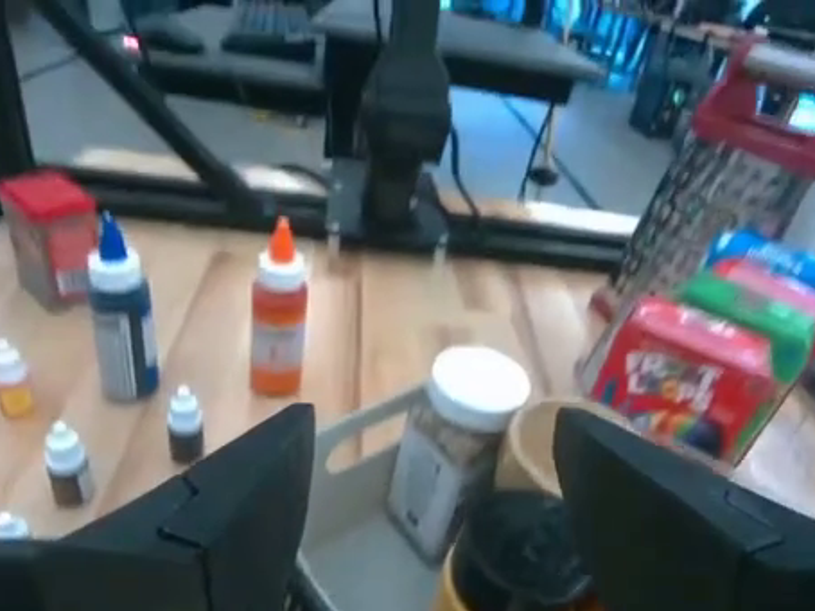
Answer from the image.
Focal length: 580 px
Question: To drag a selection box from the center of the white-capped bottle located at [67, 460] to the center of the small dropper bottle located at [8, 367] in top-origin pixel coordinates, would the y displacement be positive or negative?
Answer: negative

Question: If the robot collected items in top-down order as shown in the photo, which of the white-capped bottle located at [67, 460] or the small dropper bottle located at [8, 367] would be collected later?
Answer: the white-capped bottle

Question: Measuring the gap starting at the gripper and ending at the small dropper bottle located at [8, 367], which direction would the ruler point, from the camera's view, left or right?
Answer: left

